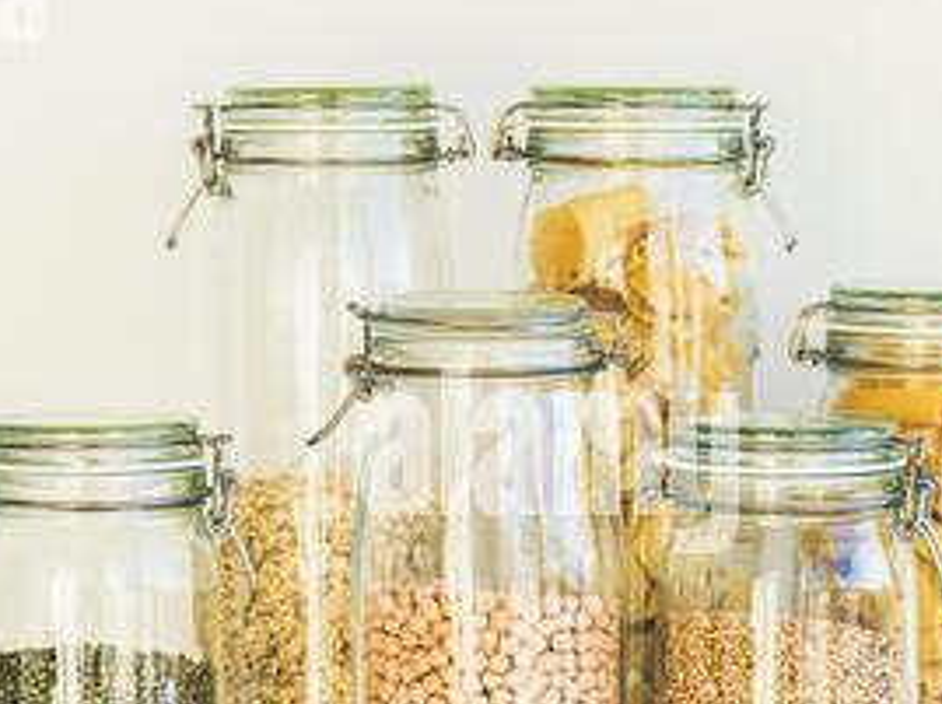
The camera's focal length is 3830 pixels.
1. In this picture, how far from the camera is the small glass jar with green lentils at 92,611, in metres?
1.45
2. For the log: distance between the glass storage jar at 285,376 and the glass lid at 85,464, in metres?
0.11
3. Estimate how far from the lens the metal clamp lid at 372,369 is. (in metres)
1.44
